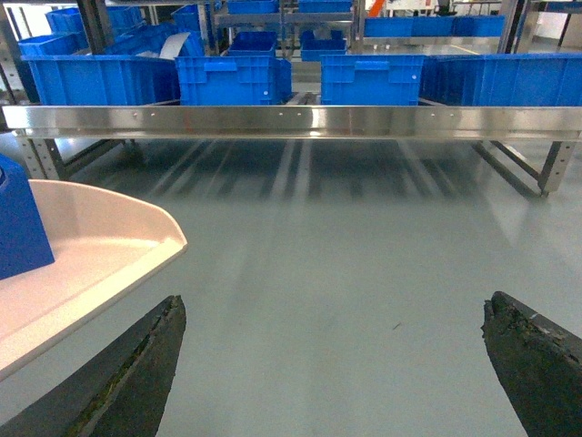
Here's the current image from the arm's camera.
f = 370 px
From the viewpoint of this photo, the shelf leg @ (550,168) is 1.36 m away.
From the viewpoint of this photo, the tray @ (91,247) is 0.30 m away.
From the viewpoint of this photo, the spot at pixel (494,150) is 1.83 m away.
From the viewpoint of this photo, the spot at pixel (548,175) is 1.37 m away.
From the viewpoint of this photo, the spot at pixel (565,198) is 1.39 m away.
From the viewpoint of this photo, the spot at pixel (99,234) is 0.31 m away.
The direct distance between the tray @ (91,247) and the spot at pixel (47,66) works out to 1.17 m.
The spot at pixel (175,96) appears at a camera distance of 1.45 m.
